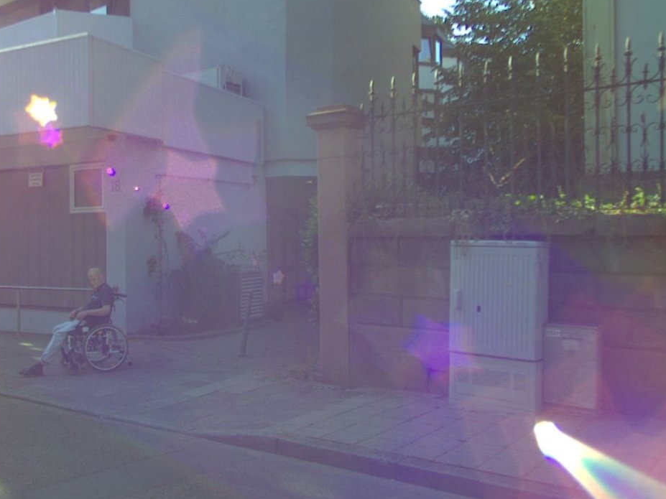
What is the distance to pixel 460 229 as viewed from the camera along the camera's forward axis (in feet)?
22.8

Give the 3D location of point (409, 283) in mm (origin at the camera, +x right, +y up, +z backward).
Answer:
(732, -324, -7293)

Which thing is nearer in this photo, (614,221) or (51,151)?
(614,221)

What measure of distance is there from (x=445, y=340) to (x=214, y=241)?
7621 mm

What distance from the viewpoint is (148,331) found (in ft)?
37.8

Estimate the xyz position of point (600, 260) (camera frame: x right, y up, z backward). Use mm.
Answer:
(2203, -87, -6448)

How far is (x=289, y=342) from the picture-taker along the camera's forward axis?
457 inches

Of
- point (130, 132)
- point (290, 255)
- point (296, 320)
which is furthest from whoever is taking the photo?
point (290, 255)

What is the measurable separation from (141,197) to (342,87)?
6.36m

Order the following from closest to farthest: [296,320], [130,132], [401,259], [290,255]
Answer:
[401,259]
[130,132]
[296,320]
[290,255]

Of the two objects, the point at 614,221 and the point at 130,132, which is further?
the point at 130,132

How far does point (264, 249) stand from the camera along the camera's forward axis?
1601 cm

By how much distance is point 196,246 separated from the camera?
42.0 ft

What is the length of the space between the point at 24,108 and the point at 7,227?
122 inches

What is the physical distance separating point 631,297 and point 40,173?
9719mm

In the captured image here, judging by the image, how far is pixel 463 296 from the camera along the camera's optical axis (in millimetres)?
6603

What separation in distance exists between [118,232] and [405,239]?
5893mm

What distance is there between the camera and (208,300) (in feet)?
39.9

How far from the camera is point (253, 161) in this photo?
1535 cm

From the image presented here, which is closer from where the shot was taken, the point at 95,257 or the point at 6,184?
the point at 95,257

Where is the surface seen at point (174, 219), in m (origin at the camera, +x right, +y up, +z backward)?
(-2.87, 0.53, -12.71)

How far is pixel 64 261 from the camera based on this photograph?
1196 centimetres

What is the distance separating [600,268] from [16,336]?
10016 mm
